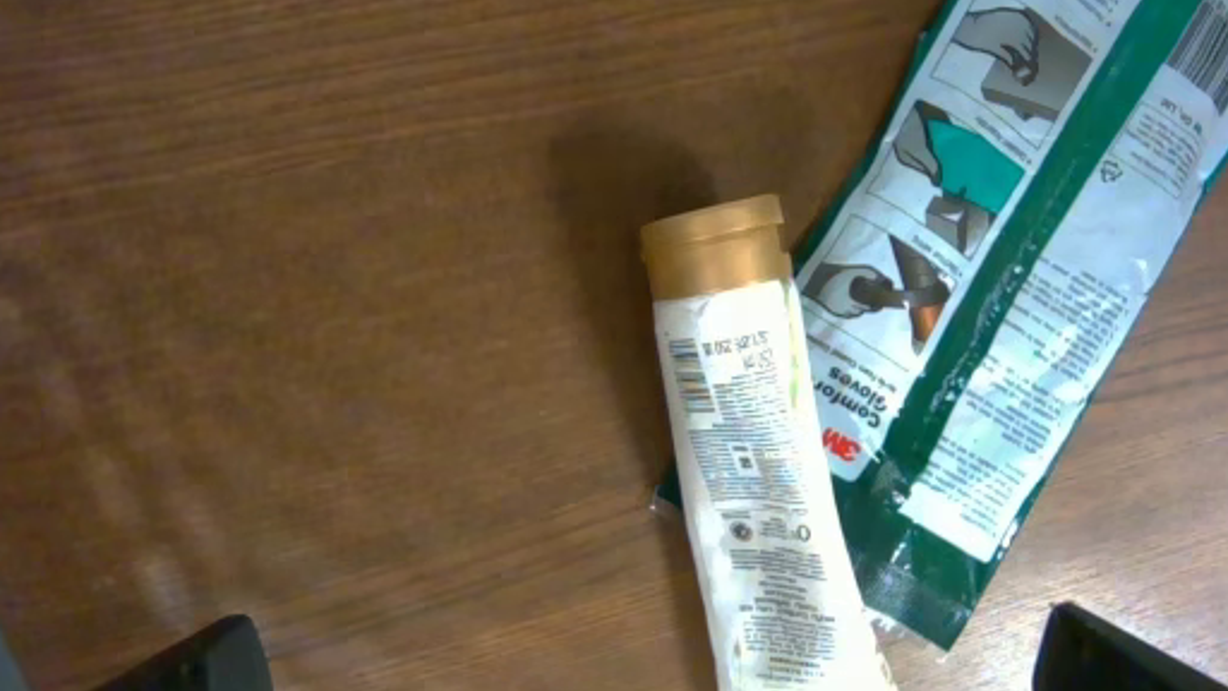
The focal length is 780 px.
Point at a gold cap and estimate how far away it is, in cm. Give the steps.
Position in the image: (715, 245)
Endpoints: (646, 261), (778, 236)
Span in pixels = √((778 - 646)² + (261 - 236)²) = 134 px
Actual span ≈ 4.2 cm
Distance from the camera = focal length · actual span / span in pixels = 780 · 4.2 / 134 = 24.4 cm
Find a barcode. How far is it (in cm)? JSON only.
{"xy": [1217, 51], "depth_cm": 29.5}
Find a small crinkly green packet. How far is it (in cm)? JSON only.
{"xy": [1111, 56], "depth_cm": 28.8}
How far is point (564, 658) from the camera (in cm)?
29.6
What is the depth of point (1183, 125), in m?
0.30
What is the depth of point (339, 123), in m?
0.27
